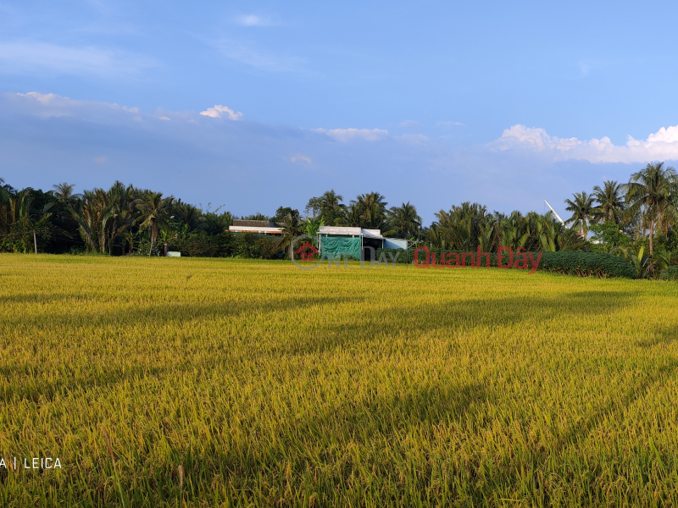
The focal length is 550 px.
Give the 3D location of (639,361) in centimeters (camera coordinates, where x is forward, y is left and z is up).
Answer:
(405, -237, -86)

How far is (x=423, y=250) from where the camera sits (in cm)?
3120

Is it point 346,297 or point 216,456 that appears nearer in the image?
point 216,456

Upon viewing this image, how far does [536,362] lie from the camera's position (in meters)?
4.08

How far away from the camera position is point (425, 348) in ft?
15.8

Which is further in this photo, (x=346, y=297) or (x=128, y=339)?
(x=346, y=297)

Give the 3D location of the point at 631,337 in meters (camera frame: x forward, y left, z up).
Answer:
(5.28, -3.01, -0.86)

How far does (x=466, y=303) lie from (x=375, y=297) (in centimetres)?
174

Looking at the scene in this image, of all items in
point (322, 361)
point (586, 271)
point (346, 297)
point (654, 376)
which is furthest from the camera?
point (586, 271)

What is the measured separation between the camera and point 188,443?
2596 millimetres

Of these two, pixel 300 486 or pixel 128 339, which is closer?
pixel 300 486

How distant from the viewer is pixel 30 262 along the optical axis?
24.4m

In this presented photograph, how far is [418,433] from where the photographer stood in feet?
8.57

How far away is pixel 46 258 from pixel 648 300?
1121 inches

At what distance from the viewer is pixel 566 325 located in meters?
6.19

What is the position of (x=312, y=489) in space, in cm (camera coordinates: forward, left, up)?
(213, 9, -90)

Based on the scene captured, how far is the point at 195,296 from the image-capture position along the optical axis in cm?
967

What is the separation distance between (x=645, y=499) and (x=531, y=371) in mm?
1931

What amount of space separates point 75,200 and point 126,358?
157ft

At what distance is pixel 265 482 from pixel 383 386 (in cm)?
136

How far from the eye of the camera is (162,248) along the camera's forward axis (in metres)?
41.2

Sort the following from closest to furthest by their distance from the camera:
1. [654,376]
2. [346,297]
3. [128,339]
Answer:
1. [654,376]
2. [128,339]
3. [346,297]

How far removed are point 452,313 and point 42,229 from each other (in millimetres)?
40351
